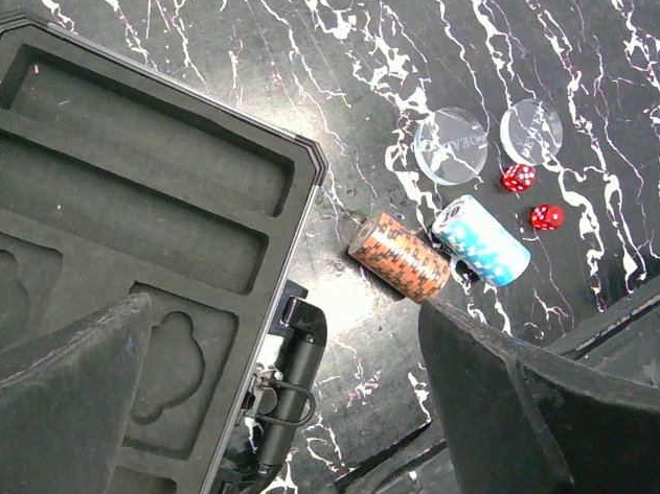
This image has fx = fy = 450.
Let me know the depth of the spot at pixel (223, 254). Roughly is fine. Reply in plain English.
The depth of the spot at pixel (223, 254) is 290 millimetres.
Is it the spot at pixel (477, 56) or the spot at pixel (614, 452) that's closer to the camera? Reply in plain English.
For the spot at pixel (477, 56) versus the spot at pixel (614, 452), closer to the camera is the spot at pixel (614, 452).
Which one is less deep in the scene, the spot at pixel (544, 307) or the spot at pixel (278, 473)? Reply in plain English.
The nearer to the camera, of the spot at pixel (544, 307) and the spot at pixel (278, 473), is the spot at pixel (278, 473).
